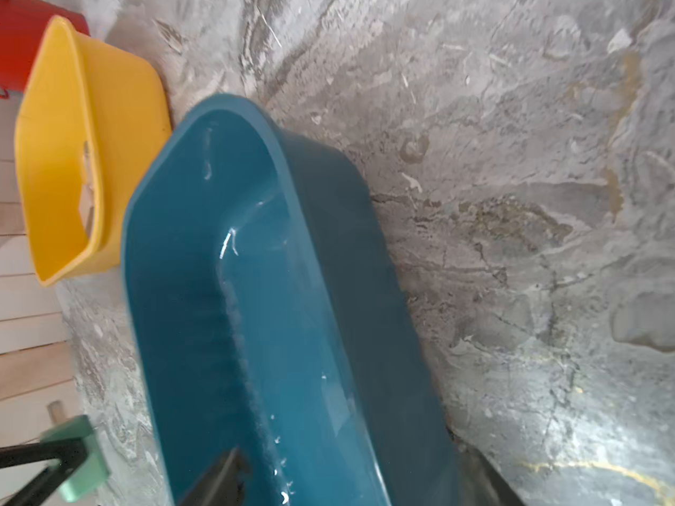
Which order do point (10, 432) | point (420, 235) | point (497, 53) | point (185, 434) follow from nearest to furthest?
point (497, 53) < point (420, 235) < point (185, 434) < point (10, 432)

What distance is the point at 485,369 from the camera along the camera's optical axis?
0.146 meters

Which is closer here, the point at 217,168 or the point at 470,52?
the point at 470,52

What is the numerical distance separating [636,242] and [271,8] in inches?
8.45

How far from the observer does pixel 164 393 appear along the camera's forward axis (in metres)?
0.228

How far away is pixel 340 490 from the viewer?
203mm

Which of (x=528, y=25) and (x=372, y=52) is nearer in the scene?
(x=528, y=25)

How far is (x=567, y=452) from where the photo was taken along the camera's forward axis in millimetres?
127

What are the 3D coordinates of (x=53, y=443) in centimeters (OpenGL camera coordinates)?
(-18.1, -11.4, -23.2)

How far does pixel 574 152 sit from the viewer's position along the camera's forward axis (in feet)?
0.396

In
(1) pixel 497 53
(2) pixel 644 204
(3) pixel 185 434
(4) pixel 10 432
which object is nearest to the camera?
(2) pixel 644 204

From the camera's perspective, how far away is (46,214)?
1.370 ft

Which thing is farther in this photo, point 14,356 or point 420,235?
point 14,356

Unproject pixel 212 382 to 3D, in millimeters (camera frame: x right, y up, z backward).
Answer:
(-85, -83, -245)

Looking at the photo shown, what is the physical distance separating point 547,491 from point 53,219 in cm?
50.7

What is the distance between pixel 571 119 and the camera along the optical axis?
12.1 cm

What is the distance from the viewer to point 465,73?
0.144m

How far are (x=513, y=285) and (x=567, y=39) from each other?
81 mm

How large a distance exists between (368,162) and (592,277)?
10.6 cm

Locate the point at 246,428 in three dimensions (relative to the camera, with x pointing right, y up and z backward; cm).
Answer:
(-6.2, -11.3, -24.6)

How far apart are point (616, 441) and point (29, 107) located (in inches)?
19.29

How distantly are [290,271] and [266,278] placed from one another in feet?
0.080

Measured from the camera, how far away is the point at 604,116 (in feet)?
0.376
